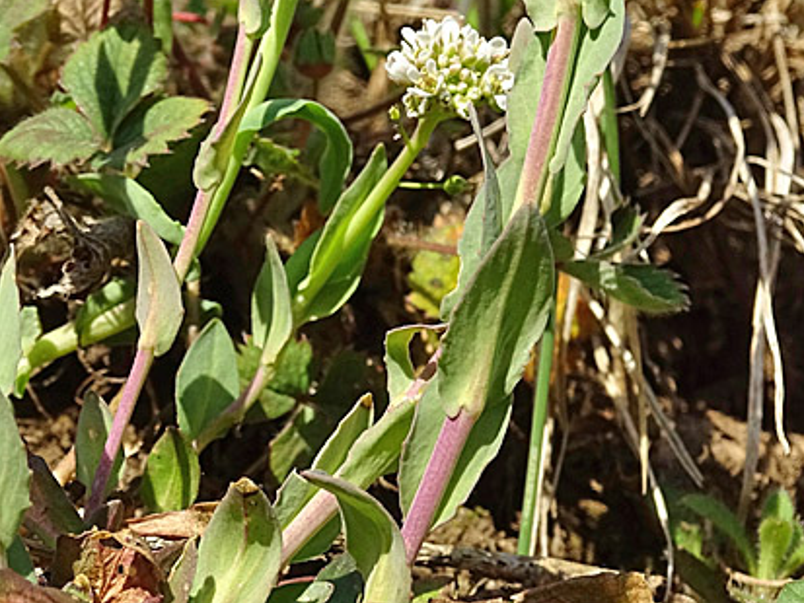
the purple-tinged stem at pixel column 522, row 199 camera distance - 219 mm
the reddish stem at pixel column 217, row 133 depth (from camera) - 235 mm
